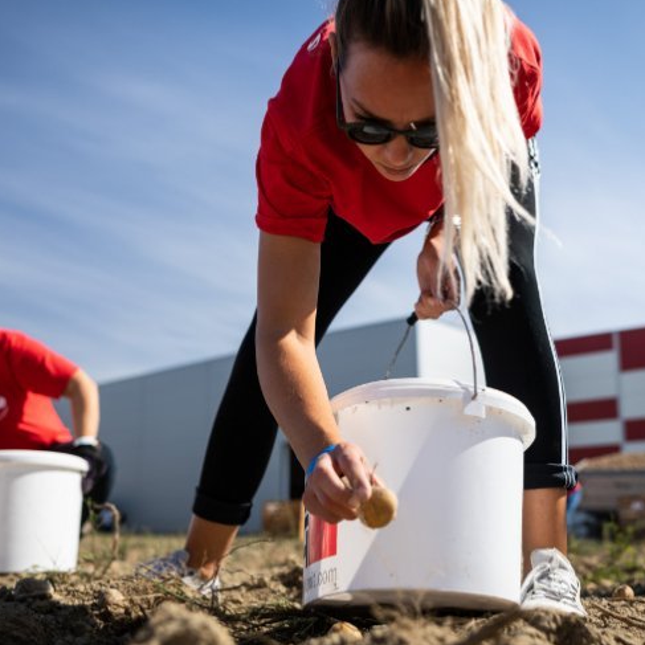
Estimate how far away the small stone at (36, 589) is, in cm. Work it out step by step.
Endpoints: (14, 587), (54, 588)
Physical span ~ 10.0 cm
Span in pixels = sqrt((54 - 14)**2 + (588 - 587)**2) = 40 px
Focal length ~ 850 px
Distance from the camera = focal length * physical span / span in pixels = 850 * 10.0 / 40 = 212.5 cm
